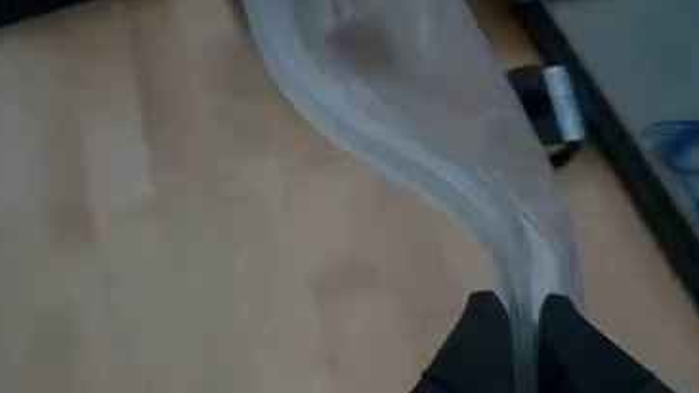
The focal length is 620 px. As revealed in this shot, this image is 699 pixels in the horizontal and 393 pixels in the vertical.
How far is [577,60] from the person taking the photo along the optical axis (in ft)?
1.394

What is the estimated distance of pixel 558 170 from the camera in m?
0.408

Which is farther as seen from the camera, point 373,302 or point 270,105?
point 270,105

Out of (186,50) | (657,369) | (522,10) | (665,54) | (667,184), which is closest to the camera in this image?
(657,369)

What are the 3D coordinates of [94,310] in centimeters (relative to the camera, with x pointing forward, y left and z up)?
(42.0, 15.9, -7.3)

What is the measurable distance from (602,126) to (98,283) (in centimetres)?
34.7

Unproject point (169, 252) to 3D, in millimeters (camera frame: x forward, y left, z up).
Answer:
(431, 116, -38)

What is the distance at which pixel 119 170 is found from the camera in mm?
476

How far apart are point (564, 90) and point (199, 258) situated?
26.4 centimetres

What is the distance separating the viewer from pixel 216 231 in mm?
433

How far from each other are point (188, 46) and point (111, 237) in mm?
173

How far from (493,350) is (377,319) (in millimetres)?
305

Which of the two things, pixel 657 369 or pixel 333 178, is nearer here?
pixel 657 369

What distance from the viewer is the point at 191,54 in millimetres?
525

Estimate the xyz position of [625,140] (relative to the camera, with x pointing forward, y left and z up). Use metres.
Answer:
(0.387, -0.182, 0.038)

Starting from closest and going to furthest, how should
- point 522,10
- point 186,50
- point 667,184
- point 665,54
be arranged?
point 667,184 → point 522,10 → point 186,50 → point 665,54

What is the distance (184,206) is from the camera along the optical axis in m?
0.448

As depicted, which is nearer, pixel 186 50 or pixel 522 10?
pixel 522 10

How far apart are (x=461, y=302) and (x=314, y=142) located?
0.162 meters

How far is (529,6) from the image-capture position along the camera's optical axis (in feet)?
1.520

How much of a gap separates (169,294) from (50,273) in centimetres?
8.5

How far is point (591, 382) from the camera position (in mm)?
67

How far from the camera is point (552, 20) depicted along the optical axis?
1.478 ft
